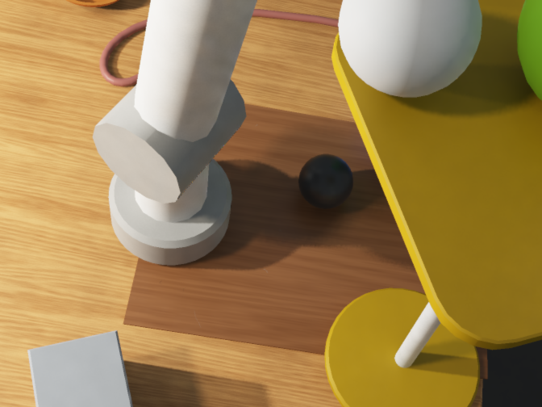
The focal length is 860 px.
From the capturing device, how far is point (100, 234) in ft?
2.133

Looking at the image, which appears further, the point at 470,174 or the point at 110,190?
the point at 110,190

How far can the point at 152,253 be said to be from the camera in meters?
0.624

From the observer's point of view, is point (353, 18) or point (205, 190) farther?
point (205, 190)

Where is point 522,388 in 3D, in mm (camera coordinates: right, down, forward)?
(404, 296, 1366)

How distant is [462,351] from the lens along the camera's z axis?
621mm

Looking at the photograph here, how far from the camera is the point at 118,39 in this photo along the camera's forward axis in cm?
73.9

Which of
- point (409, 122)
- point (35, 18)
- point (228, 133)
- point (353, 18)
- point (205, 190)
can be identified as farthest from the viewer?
point (35, 18)

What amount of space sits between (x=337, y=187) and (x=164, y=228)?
133 mm

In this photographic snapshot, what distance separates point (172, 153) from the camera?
52.2 centimetres

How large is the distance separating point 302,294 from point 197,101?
207 mm

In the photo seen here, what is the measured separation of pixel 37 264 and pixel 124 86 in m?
0.174

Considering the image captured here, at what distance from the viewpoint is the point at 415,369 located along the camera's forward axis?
0.610m

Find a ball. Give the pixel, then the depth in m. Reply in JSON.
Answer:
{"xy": [326, 181], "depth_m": 0.646}

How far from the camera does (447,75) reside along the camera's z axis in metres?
0.344

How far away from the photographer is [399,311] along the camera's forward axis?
2.074 feet

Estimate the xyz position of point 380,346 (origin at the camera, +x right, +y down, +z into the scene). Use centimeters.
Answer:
(7.9, 10.3, 61.7)
